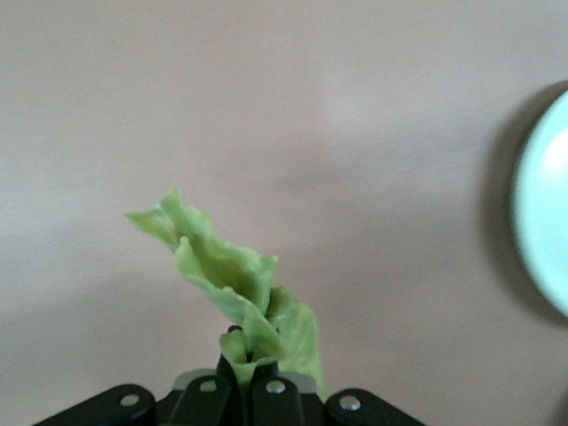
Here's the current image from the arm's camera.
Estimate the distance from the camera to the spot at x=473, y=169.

33.0 cm

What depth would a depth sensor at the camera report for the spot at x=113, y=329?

29.6 cm

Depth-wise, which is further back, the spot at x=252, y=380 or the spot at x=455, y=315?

the spot at x=455, y=315

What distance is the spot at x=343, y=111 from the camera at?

31.2 cm

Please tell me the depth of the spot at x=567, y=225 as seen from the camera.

33.3 cm

